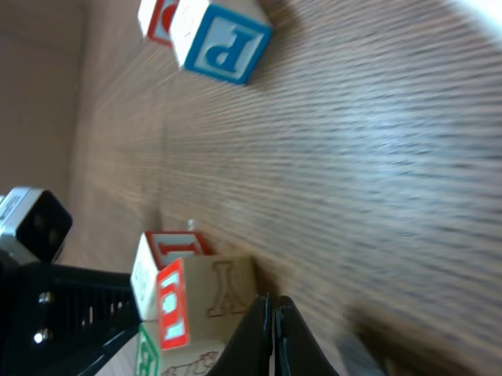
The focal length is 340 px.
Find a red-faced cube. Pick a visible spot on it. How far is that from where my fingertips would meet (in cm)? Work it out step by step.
Where the fingertips would meet: pixel (272, 311), depth ≈ 9.5 cm
Red-faced cube: pixel (207, 291), depth ≈ 12.1 cm
Forward = object depth − fingertip depth = 12.1 − 9.5 = 2.6 cm
Right of the fingertips ≈ -2.3 cm
Down from the fingertips ≈ 0.3 cm
Straight-line distance = √(forward² + right² + down²) = √(2.6² + (-2.3)² + 0.3²) = 3.5 cm
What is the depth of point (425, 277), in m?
0.079
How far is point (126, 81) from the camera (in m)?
0.347
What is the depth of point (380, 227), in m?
0.090
